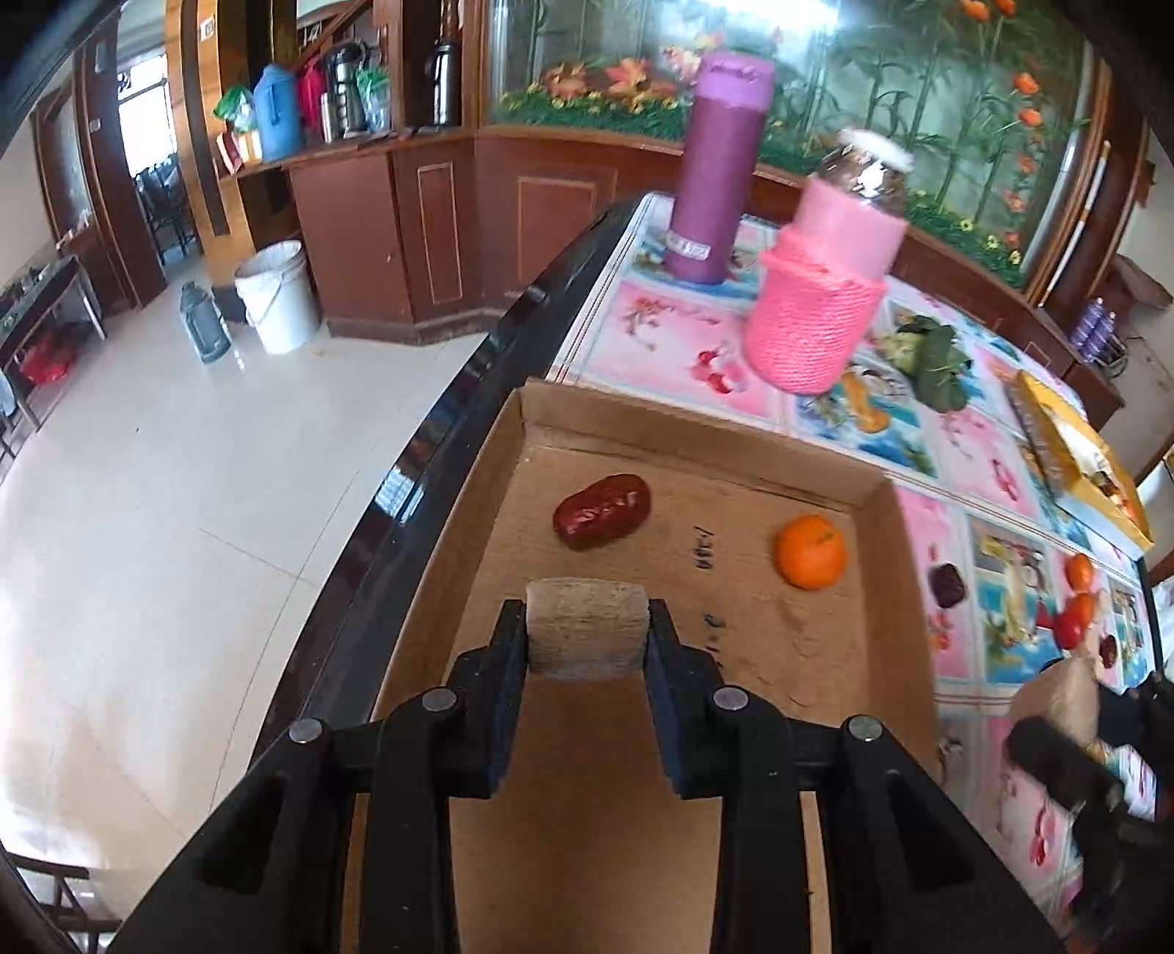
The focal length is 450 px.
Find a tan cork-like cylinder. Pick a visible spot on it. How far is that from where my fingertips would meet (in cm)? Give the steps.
Where the fingertips would meet: at (584, 611), depth ~ 13.1 cm
Tan cork-like cylinder: at (588, 635), depth ~ 10.9 cm
Ahead = object depth - fingertip depth = 10.9 - 13.1 = -2.2 cm
Right of the fingertips ~ 0.1 cm
Down from the fingertips ~ 0.1 cm
Distance = sqrt(ahead**2 + right**2 + down**2) = sqrt((-2.2)**2 + 0.1**2 + 0.1**2) = 2.2 cm
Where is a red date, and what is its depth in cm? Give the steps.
Pixel: (604, 511)
Edges: (557, 536), (650, 490)
Apparent span = sqrt((650 - 557)**2 + (536 - 490)**2) = 104 px
Physical span ~ 4.6 cm
Distance = focal length * physical span / apparent span = 450 * 4.6 / 104 = 19.9 cm
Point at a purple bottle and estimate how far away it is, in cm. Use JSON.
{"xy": [716, 162], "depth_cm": 27.9}
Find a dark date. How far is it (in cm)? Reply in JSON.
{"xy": [945, 584], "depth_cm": 19.8}
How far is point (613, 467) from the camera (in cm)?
23.2
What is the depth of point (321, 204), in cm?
101.2
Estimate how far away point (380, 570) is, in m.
0.197
